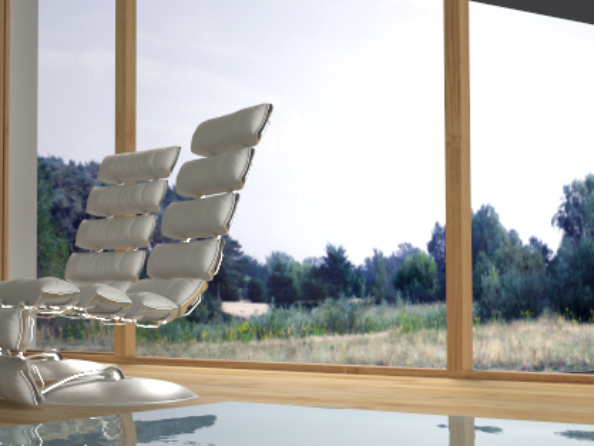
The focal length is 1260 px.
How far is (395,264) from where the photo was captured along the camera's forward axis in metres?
5.17

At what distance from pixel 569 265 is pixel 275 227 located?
56.1 inches

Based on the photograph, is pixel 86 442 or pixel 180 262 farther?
pixel 180 262

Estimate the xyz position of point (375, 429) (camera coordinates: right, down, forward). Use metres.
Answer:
(0.20, 0.52, 3.19)

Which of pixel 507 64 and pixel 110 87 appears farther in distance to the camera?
pixel 110 87

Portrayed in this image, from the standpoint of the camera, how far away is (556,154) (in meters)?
4.73

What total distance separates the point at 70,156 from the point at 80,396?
1735 cm

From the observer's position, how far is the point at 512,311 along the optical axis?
15.8 feet

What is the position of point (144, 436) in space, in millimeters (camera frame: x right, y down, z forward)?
(-369, 519, 3078)

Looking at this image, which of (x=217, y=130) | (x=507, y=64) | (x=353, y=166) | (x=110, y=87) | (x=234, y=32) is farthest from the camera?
(x=110, y=87)

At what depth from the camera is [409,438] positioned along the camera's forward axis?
3.00 metres

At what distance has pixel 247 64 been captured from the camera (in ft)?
18.7

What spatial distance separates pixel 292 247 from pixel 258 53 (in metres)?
0.89

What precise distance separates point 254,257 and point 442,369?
109cm

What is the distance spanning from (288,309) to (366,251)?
488 millimetres

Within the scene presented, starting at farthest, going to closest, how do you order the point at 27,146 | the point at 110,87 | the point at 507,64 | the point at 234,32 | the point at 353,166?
1. the point at 110,87
2. the point at 27,146
3. the point at 234,32
4. the point at 353,166
5. the point at 507,64

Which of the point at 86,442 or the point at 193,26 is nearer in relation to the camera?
the point at 86,442

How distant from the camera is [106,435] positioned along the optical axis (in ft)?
10.2

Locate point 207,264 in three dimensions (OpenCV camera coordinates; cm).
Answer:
(-29, 13, 405)

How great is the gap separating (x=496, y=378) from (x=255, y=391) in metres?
1.00

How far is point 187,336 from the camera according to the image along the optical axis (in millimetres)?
5873

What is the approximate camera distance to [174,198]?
19.5 feet

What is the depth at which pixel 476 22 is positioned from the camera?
4.97m
